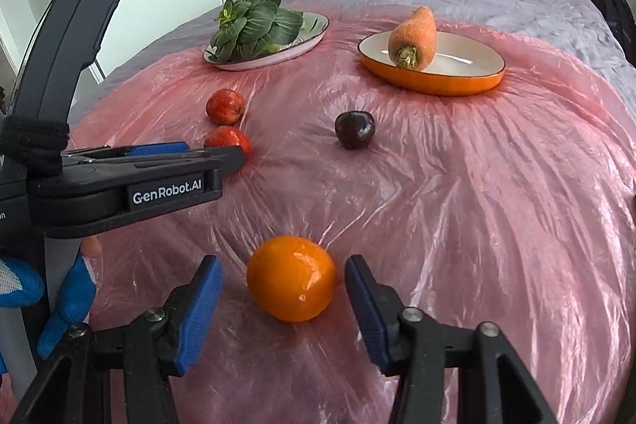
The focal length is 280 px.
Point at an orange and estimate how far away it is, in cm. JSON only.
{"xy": [290, 271], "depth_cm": 11.2}
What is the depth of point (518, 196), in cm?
11.8
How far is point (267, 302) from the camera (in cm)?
11.5
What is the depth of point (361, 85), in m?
0.241
